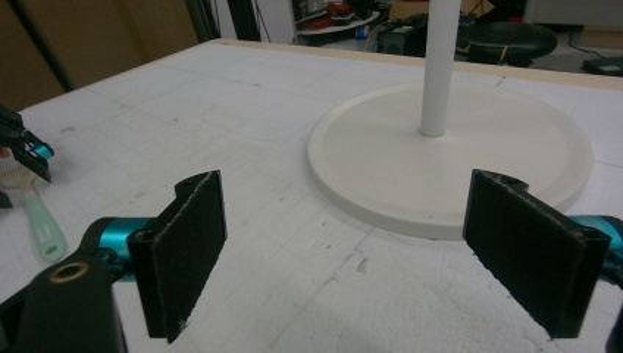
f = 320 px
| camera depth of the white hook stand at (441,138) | 9.8 inches |
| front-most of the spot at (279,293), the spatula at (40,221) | the spot at (279,293) |
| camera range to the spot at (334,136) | 10.9 inches |
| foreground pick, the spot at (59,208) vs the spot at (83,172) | the spot at (59,208) |
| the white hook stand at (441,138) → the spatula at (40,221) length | 13.0 inches |
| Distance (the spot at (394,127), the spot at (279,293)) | 6.7 inches |
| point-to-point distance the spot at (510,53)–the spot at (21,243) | 46.4 inches |
